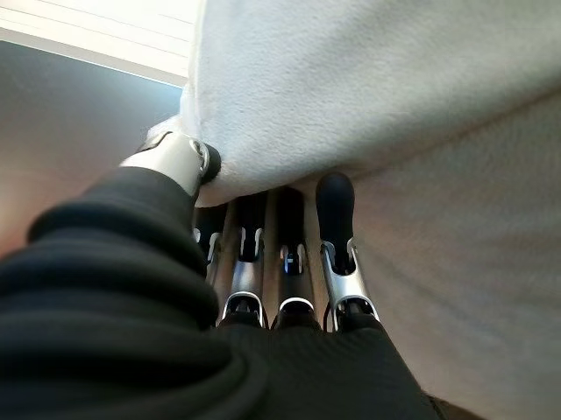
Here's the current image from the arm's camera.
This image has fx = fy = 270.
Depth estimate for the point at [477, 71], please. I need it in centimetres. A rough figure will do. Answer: 10 cm.
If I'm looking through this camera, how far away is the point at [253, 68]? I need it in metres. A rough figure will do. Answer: 0.11 m.
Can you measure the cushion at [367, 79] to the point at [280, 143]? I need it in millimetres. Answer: 39 mm.
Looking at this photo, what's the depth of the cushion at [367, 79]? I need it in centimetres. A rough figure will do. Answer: 10 cm.
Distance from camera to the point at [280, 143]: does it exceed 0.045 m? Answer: Yes.
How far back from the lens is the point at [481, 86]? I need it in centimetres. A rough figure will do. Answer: 9 cm.
